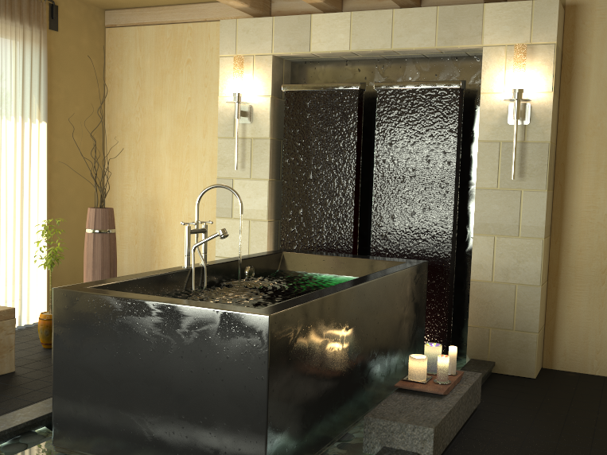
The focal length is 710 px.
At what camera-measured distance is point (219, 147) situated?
550 centimetres

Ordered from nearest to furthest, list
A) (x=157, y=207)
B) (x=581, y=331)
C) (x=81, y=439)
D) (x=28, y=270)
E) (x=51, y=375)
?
(x=81, y=439)
(x=51, y=375)
(x=581, y=331)
(x=28, y=270)
(x=157, y=207)

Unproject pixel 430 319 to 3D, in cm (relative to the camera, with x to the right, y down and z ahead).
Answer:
(88, 64, 484)

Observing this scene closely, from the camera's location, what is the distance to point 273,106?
17.4ft

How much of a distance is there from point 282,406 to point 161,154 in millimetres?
3797

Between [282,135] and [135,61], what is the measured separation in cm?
165

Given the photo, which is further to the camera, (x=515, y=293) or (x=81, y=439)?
(x=515, y=293)

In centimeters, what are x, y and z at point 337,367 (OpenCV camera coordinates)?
(16, 65, 326)

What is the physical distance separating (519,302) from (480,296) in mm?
257

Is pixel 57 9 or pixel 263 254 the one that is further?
pixel 57 9

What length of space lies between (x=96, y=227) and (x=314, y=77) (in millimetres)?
1992

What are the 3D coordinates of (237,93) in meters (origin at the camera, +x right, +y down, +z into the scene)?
(-0.48, -0.99, 5.24)

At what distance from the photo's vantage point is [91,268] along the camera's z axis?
5332 millimetres

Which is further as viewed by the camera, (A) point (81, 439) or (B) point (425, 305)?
(B) point (425, 305)

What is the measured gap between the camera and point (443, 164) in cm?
475

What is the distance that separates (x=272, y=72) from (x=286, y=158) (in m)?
0.64

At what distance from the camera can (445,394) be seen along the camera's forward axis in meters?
3.50

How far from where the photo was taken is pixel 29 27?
18.2 ft

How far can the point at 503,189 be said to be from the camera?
15.0ft

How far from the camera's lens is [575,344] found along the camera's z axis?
4.72 m

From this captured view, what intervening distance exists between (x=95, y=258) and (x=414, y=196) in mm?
2403

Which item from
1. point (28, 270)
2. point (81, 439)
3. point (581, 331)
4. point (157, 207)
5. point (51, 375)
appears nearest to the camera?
point (81, 439)

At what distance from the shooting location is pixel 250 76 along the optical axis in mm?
5344
